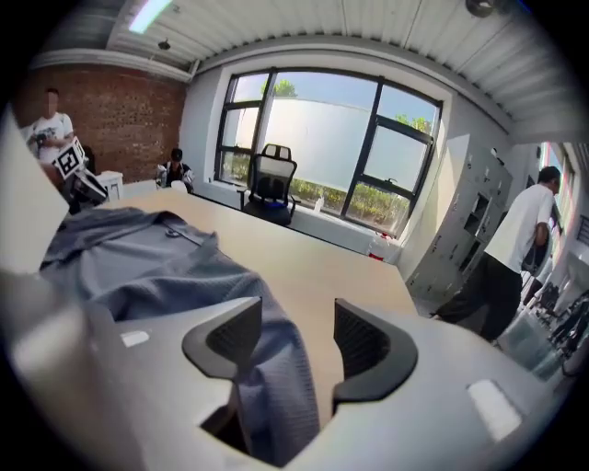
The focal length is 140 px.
> How far away from the viewer does the surface at (351, 142) sit?
1. 0.73 m 2. 1.61 m
2. 1.61 m
> How far away from the viewer does the surface at (237, 186) sit?
1. 4.97 m 2. 2.35 m
2. 2.35 m
> How far away from the viewer does the surface at (302, 232) sit?
1. 2.03 m 2. 3.21 m 3. 5.08 m
1. 2.03 m
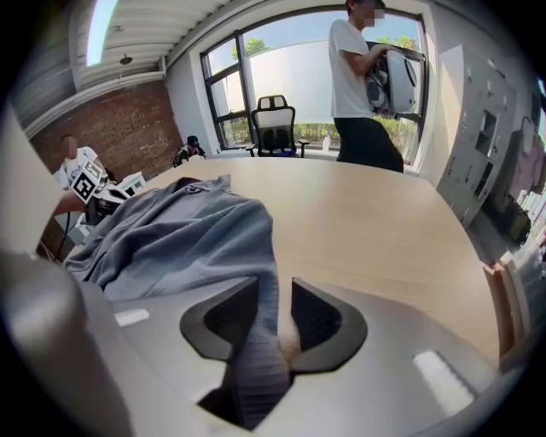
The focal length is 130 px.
> How far away from the viewer does the surface at (336, 270) sit?
1. 0.12 m 2. 0.06 m
1. 0.12 m
> How far away from the viewer does the surface at (257, 206) sit?
1. 0.05 m 2. 0.16 m 3. 0.09 m
2. 0.16 m
> How far away from the viewer does the surface at (372, 186) sit?
1. 0.22 m 2. 0.33 m
1. 0.22 m
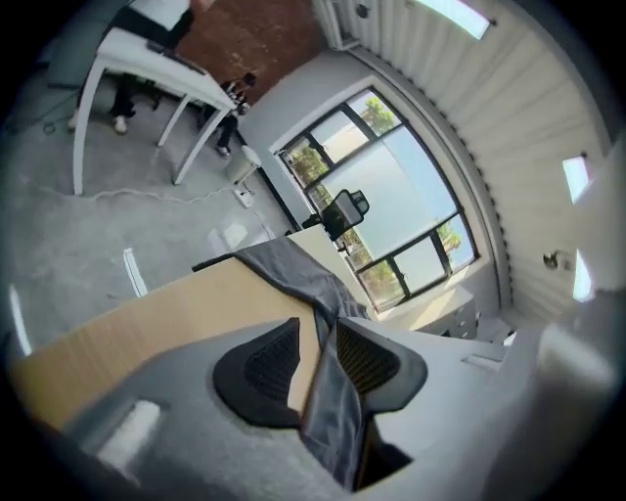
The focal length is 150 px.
> How far away from the viewer does the surface at (323, 372) sit?
1. 0.21 m 2. 0.15 m
1. 0.21 m
> How far away from the viewer does the surface at (445, 273) sit?
1. 0.95 m 2. 1.39 m 3. 2.03 m 4. 2.98 m
3. 2.03 m
> How far away from the viewer does the surface at (197, 141) sit?
1. 0.68 m 2. 1.38 m 3. 2.78 m 4. 5.60 m
1. 0.68 m
